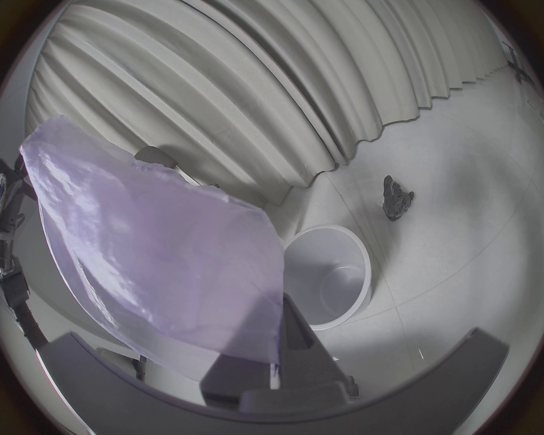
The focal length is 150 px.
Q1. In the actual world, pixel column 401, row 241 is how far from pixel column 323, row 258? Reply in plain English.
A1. The straight-line distance between pixel column 401, row 241 and pixel column 323, row 258 is 26.4 cm.

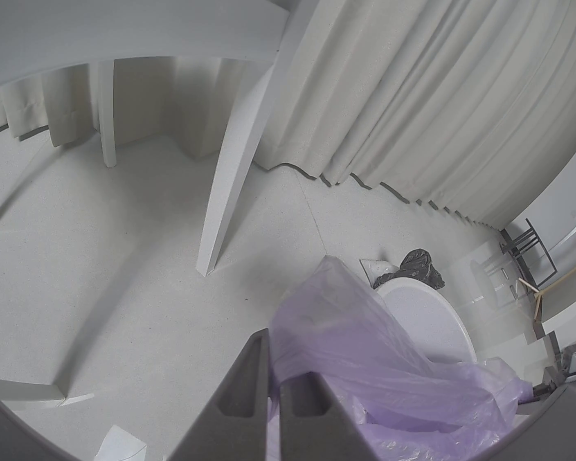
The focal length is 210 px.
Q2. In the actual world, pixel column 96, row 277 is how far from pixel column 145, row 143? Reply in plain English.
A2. The straight-line distance between pixel column 96, row 277 and pixel column 145, row 143 is 40.6 cm.

